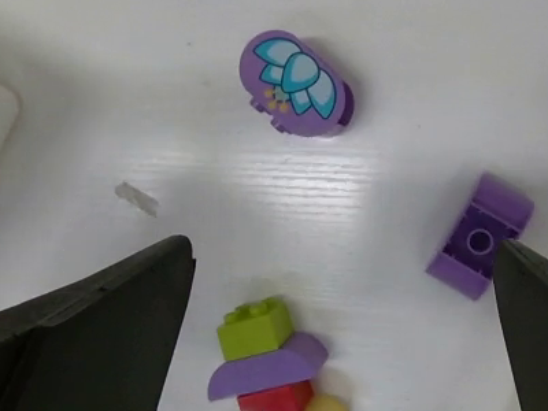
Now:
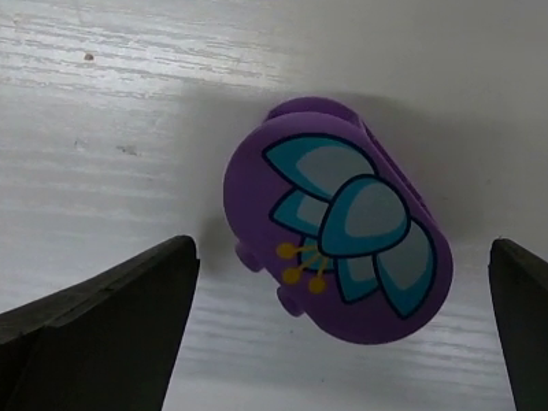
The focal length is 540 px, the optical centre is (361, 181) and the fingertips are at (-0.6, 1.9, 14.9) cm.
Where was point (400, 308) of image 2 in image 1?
[323, 114]
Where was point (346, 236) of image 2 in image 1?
[292, 81]
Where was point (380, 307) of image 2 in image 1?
[314, 115]
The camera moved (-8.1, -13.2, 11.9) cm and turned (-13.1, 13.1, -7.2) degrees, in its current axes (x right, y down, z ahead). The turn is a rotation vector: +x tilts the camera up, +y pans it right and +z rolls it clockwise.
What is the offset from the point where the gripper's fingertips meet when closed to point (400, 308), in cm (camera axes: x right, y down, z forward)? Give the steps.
Match in image 1: (323, 114)
Lens distortion: small
With the camera's turn undone = (323, 114) rotated by (13.1, -13.1, 7.2) degrees = (206, -37)
Shift in y = -37 − 308 = -345 px
Pixels from centre = -37 − 181 = -218 px
Depth = (focal length × move down − pixels from centre × move ahead) / shift = (540 × (-13.2) − (-218) × 11.9) / (-345) = (-7128 − (-2594.2)) / (-345) = -4533.8 / (-345) = 13.1 cm
Right of the camera = (x − centre x) × depth / focal length = (400 − 361) × 13.1 / 540 = 0.9 cm
Down from the camera = (y − centre y) × depth / focal length = (308 − 181) × 13.1 / 540 = 3.1 cm
Offset = (right, down, depth) − fingertips = (0.9, 3.1, 13.1) − (-0.6, 1.9, 14.9) = (1.5, 1.2, -1.8) cm
If I closed now, would that point be between the fingertips? yes
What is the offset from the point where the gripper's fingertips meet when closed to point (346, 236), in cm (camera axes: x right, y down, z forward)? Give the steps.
Match in image 1: (292, 81)
Lens distortion: small
With the camera's turn undone = (292, 81) rotated by (13.1, -13.1, 7.2) degrees = (173, -83)
Shift in y = -83 − 236 = -319 px
Pixels from centre = -83 − 181 = -264 px
Depth = (focal length × move down − pixels from centre × move ahead) / shift = (540 × (-13.2) − (-264) × 11.9) / (-319) = (-7128 − (-3141.6)) / (-319) = -3986.4 / (-319) = 12.5 cm
Right of the camera = (x − centre x) × depth / focal length = (346 − 361) × 12.5 / 540 = -0.3 cm
Down from the camera = (y − centre y) × depth / focal length = (236 − 181) × 12.5 / 540 = 1.3 cm
Offset = (right, down, depth) − fingertips = (-0.3, 1.3, 12.5) − (-0.6, 1.9, 14.9) = (0.3, -0.6, -2.4) cm
If I closed now, would that point be between the fingertips? no
